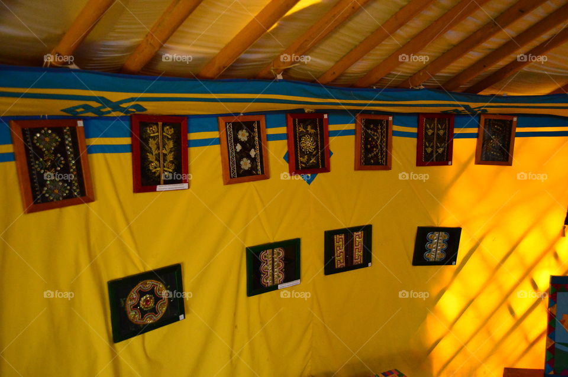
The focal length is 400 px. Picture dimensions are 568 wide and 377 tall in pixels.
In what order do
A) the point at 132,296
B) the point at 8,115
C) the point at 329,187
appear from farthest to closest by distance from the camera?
the point at 329,187 → the point at 132,296 → the point at 8,115

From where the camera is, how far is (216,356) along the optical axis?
3.00 metres

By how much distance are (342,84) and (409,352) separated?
8.90 ft

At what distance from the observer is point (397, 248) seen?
149 inches

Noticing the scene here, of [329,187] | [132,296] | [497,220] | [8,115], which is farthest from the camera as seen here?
[497,220]

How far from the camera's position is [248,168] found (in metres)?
2.98

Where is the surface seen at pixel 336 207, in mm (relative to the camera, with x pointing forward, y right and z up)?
(3469, 463, -163)

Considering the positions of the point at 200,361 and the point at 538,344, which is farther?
the point at 538,344

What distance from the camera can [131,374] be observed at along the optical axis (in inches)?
104

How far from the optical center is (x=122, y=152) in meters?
2.47

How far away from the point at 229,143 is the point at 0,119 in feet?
4.41

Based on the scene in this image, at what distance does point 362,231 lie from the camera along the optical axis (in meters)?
3.61

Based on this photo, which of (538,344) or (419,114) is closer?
(419,114)

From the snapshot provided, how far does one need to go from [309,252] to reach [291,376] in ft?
3.58

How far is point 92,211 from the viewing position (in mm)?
2402

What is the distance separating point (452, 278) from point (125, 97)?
11.3 ft

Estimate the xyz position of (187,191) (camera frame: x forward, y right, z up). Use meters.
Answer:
(2.75, -0.67, -0.02)

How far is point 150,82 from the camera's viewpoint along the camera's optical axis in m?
2.45

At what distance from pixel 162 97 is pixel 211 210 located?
2.80ft

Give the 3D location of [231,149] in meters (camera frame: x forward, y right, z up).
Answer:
(2.88, -0.38, 0.29)

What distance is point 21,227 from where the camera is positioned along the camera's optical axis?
2.15m

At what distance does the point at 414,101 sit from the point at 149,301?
2700mm

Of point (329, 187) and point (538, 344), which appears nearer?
point (329, 187)
